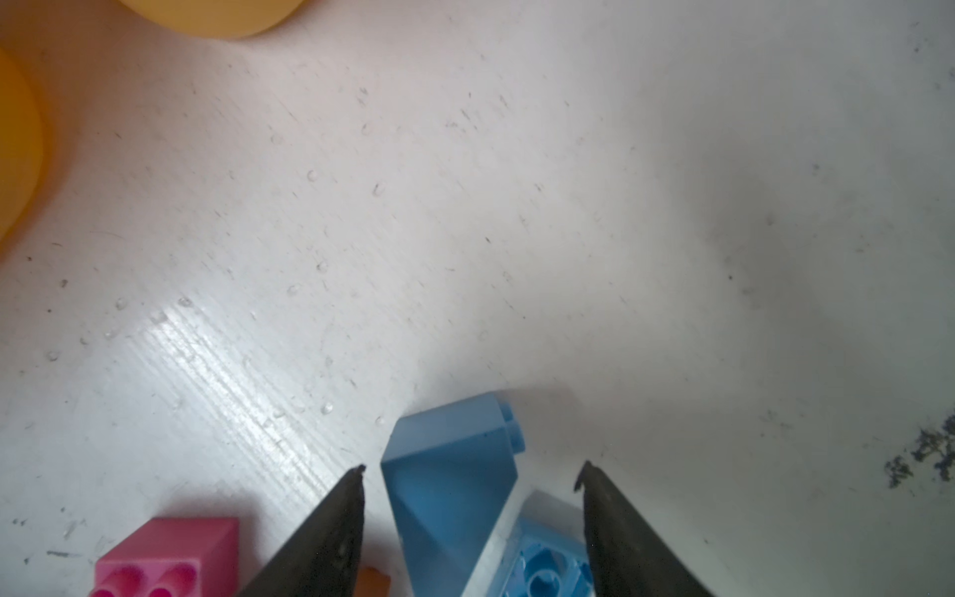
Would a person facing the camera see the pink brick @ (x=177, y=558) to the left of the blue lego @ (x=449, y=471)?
no
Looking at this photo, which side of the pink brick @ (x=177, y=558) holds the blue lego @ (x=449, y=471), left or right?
right
